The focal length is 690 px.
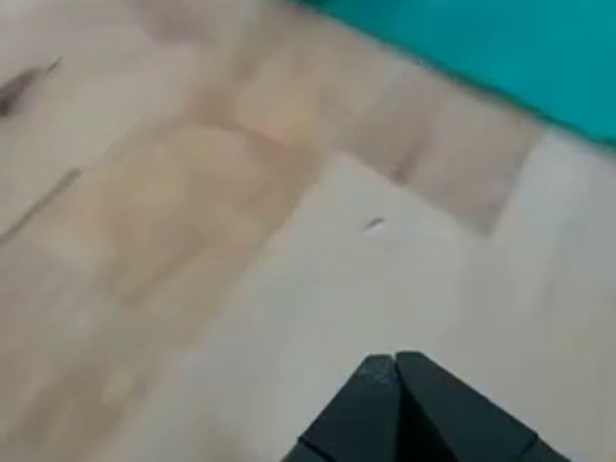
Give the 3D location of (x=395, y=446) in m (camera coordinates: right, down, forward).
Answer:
(0.009, 0.023, 0.072)

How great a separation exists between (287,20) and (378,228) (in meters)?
0.076

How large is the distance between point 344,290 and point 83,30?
3.92 inches

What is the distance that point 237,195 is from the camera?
16.7 cm

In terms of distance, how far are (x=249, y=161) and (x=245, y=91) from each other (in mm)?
24

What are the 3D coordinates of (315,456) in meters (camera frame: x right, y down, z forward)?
(0.001, 0.023, 0.069)

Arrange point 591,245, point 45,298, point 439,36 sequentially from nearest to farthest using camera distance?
point 45,298
point 591,245
point 439,36

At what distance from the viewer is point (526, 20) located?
0.233m

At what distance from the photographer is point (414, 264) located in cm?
16.8

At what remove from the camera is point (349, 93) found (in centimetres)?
19.5

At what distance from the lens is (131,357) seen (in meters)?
0.139

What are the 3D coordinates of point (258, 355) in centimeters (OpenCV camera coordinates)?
(-1.0, 2.7, 14.5)

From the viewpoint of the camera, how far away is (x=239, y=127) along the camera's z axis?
7.07 inches

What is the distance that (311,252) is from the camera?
163 millimetres

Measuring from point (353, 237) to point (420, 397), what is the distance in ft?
0.282

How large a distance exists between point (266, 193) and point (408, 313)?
4.5cm

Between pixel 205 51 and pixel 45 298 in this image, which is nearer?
pixel 45 298

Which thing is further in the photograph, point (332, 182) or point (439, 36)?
point (439, 36)

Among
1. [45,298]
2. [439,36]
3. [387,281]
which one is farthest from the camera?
[439,36]

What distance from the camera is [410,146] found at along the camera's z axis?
0.190 m

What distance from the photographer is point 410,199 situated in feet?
0.587

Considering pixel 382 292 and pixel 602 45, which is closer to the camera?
pixel 382 292

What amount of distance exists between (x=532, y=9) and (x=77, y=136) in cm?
15.9
